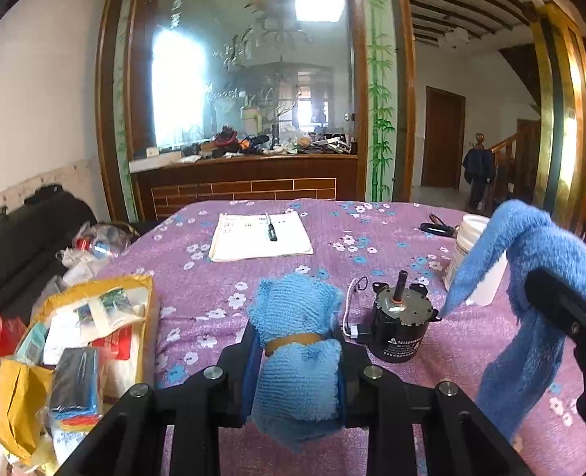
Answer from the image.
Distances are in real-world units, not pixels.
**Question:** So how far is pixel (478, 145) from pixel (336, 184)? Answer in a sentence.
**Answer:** Between pixel (478, 145) and pixel (336, 184), the distance is 267.5 cm.

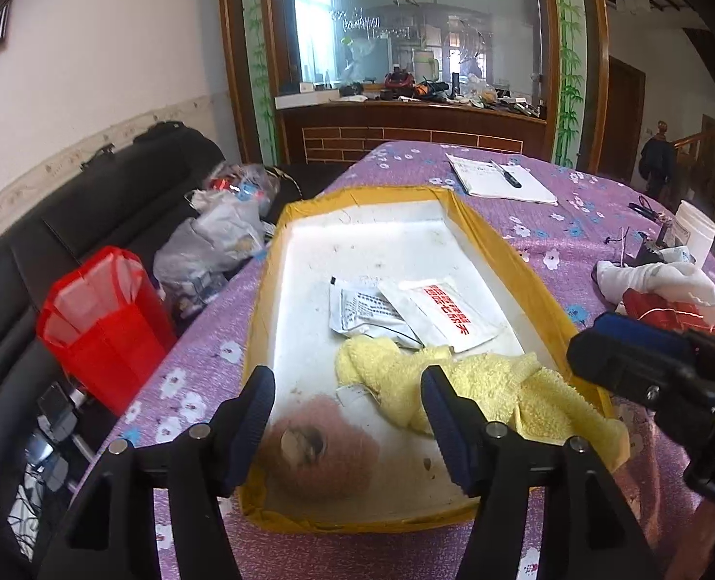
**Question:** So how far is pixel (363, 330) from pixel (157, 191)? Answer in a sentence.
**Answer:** Between pixel (363, 330) and pixel (157, 191), the distance is 108.6 cm.

